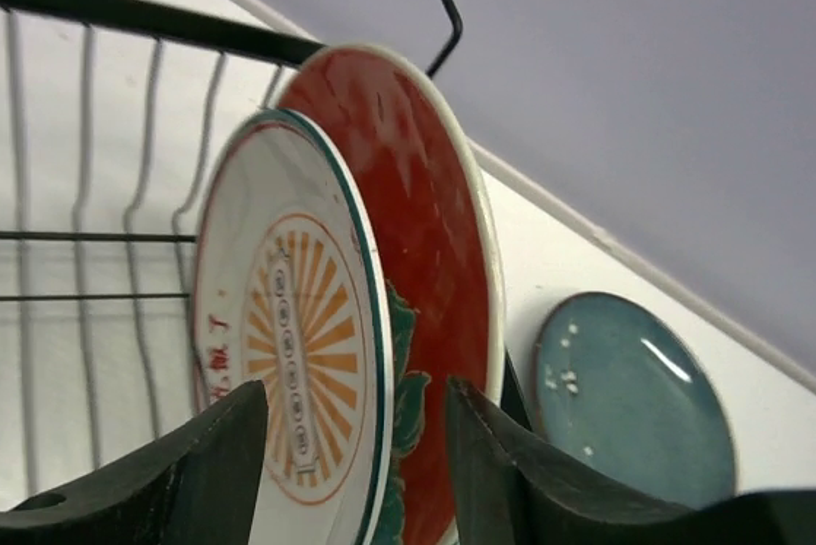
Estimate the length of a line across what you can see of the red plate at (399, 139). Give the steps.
True size ≈ 16.5 cm
Edge pixels: (367, 47), (449, 544)
Apparent size = sqrt((449 - 367)^2 + (544 - 47)^2) = 504 px
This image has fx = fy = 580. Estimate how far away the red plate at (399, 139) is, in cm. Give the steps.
Depth = focal length * true size / apparent size = 580 * 16.5 / 504 = 19.0 cm
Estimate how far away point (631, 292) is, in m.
0.551
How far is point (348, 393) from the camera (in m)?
0.209
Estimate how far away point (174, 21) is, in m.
0.229
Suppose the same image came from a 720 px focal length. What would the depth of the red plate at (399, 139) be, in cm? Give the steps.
Depth = focal length * true size / apparent size = 720 * 16.5 / 504 = 23.6 cm
